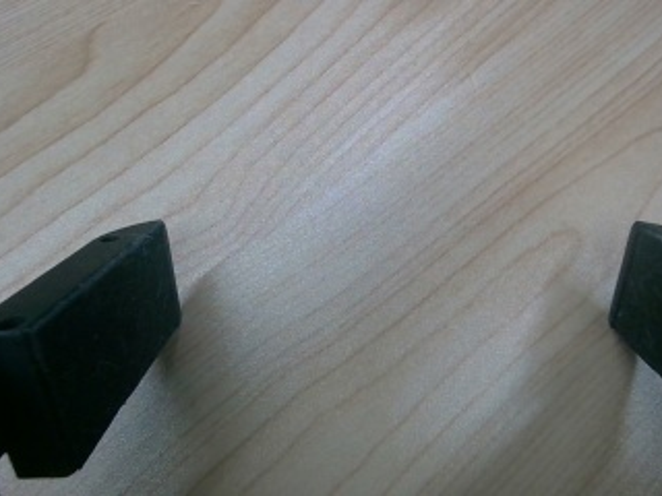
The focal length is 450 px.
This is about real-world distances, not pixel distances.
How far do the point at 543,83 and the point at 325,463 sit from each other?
0.109m

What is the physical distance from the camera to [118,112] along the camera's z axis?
0.121 metres

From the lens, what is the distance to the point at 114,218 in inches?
4.30

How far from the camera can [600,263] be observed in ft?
0.322

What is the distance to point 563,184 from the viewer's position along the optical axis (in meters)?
0.106

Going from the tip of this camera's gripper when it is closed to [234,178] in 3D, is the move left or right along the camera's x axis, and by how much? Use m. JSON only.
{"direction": "left", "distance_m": 0.041}

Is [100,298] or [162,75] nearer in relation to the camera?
[100,298]

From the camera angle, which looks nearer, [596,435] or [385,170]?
[596,435]

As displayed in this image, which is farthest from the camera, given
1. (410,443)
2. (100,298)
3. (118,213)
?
(118,213)

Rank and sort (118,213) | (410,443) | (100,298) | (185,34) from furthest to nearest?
1. (185,34)
2. (118,213)
3. (410,443)
4. (100,298)

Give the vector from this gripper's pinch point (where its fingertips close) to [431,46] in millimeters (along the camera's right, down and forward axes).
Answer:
(11, -59, 14)

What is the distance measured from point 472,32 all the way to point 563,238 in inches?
2.61

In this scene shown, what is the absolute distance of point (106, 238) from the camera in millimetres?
80

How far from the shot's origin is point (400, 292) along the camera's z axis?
0.324ft

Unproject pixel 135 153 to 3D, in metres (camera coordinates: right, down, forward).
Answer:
(-0.049, -0.024, 0.116)

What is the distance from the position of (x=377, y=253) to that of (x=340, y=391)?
31 mm

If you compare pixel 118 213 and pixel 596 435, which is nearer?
pixel 596 435

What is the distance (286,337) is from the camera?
0.316 feet

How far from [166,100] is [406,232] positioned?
73 millimetres

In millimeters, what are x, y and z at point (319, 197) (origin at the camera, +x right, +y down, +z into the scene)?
(-3, -12, 109)

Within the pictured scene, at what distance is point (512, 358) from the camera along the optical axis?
9.2cm

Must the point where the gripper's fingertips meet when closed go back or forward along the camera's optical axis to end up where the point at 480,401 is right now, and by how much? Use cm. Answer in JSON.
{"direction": "back", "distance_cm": 2.2}

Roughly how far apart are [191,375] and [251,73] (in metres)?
0.080

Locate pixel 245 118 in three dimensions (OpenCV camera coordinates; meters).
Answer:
(-0.022, -0.034, 0.118)

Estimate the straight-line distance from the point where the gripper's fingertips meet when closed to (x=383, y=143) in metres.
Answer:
0.029

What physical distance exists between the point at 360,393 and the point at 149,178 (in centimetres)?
7.2

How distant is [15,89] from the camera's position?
12.6 cm
